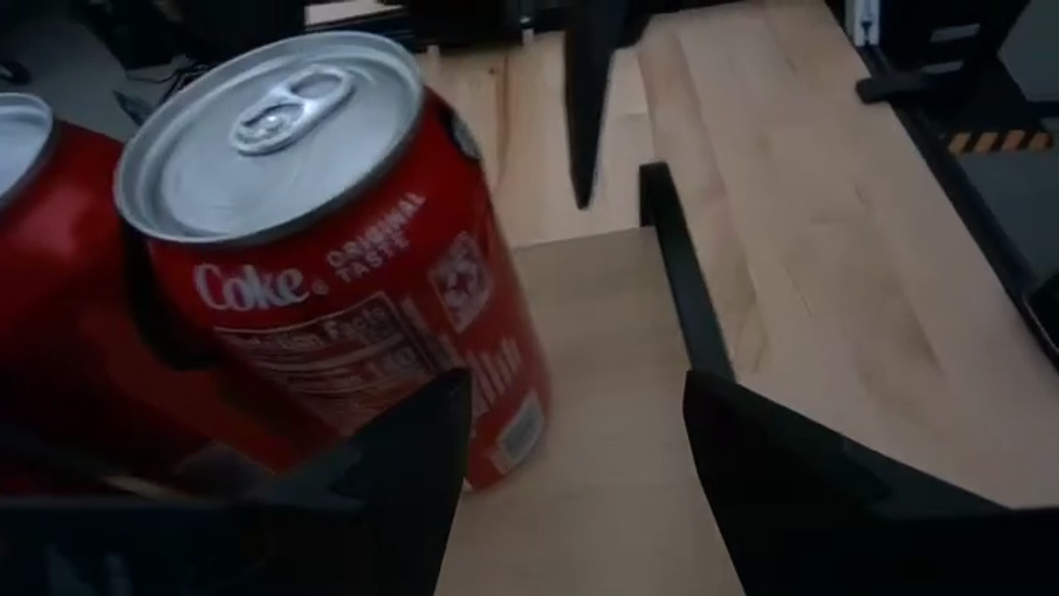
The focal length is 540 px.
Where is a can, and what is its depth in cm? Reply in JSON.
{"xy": [303, 191], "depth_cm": 9.9}
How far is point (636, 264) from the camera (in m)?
0.22
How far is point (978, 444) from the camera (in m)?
0.29
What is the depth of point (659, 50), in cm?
54.2
